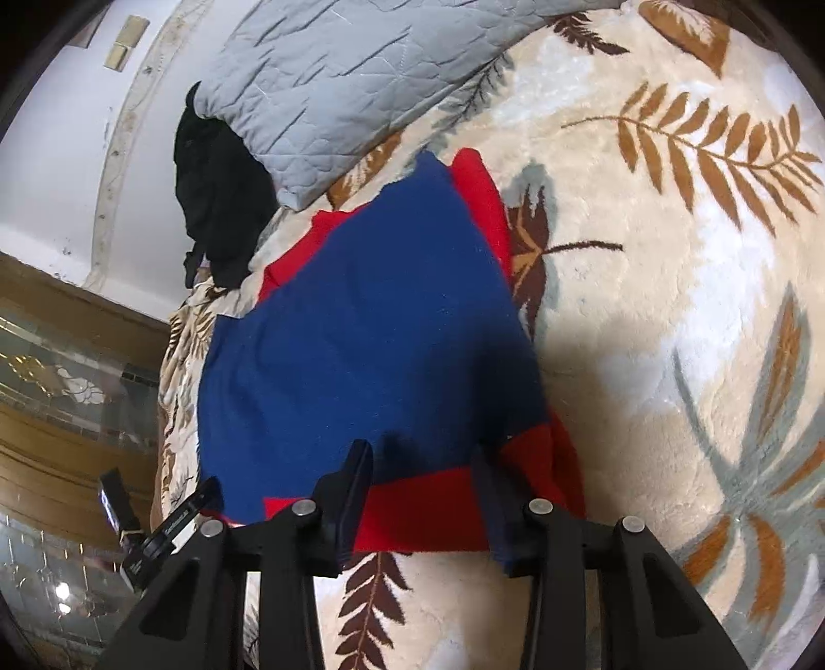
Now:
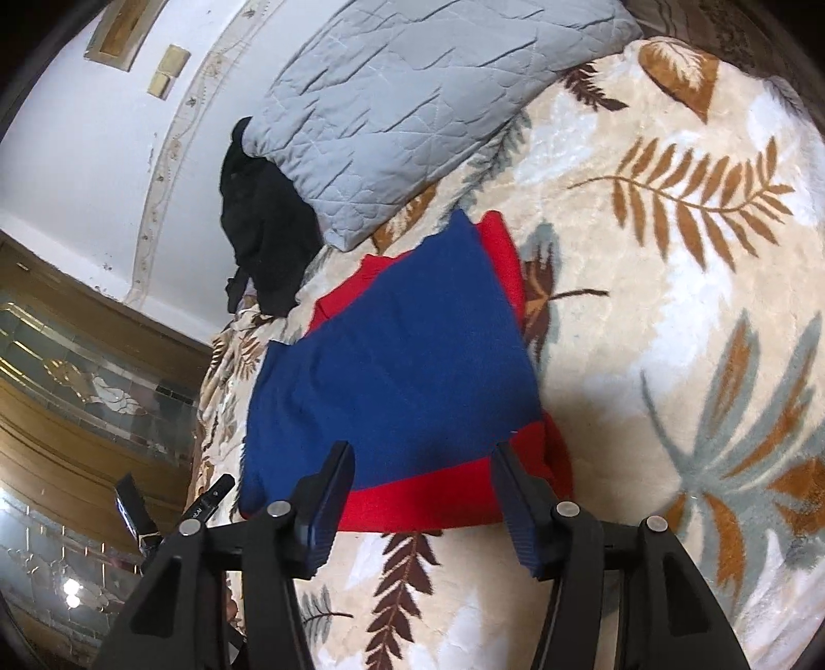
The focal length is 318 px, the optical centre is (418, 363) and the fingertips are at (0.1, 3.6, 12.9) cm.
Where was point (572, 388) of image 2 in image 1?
[581, 370]
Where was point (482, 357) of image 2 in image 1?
[461, 328]
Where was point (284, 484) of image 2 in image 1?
[238, 480]
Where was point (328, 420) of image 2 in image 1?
[273, 408]
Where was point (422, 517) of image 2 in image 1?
[396, 532]
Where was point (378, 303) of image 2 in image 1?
[333, 266]
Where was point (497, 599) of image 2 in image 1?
[484, 633]
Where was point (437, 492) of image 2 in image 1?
[415, 503]
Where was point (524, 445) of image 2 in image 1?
[526, 455]
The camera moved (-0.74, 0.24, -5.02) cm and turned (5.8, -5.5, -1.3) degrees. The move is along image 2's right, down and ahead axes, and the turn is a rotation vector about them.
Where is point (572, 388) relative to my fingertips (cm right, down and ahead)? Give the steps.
Same point in image 1: (581, 370)
Lens distortion: small
Without the rotation = (581, 370) rotated by (-5.8, 5.5, 1.3) degrees = (623, 408)
Shift in x = 623 - 572 = 51 px
Pixels from centre = 623 - 418 = 205 px
Depth = (focal length × move right - pixels from centre × move ahead) / shift = (318 × (-0.74) - 205 × (-5.02)) / 51 = (-235.32 - (-1029.1)) / 51 = 793.78 / 51 = 15.6 cm
Right of the camera ≈ 8.2 cm
Down from the camera ≈ 1.3 cm
Offset = (right, down, depth) - fingertips = (8.2, 1.3, 15.6) - (0.1, 3.6, 12.9) = (8.1, -2.3, 2.7) cm
Between the fingers? no
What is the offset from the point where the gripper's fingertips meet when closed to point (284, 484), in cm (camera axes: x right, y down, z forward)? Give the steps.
Same point in image 1: (238, 480)
Lens distortion: too large to triangulate
Estimated depth ≈ 29.4 cm
Right of the camera ≈ -14.0 cm
Down from the camera ≈ 12.6 cm
Offset = (right, down, depth) - fingertips = (-14.0, 12.6, 29.4) - (0.1, 3.6, 12.9) = (-14.1, 9.0, 16.5) cm
Between the fingers? no
